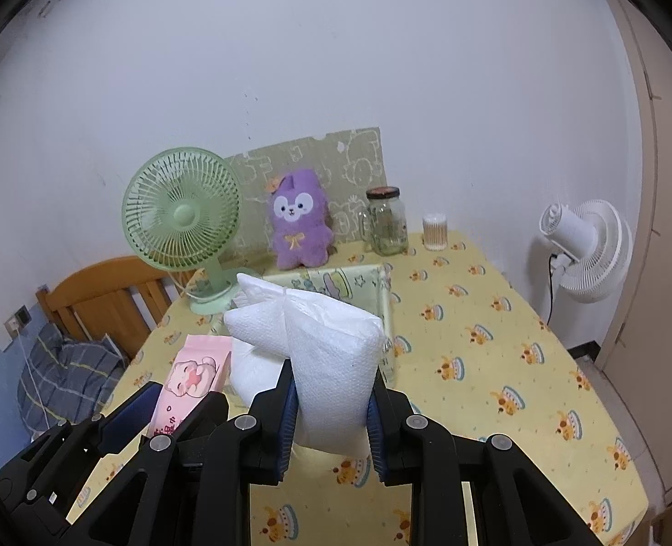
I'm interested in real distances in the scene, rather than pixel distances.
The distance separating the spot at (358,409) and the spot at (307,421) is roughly 1.0 inches.
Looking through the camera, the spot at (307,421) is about 4.0 inches away.
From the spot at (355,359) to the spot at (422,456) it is 1.5 inches.
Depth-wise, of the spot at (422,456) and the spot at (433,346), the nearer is the spot at (422,456).
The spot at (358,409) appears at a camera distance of 3.6 inches.
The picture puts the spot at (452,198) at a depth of 26.5 inches.
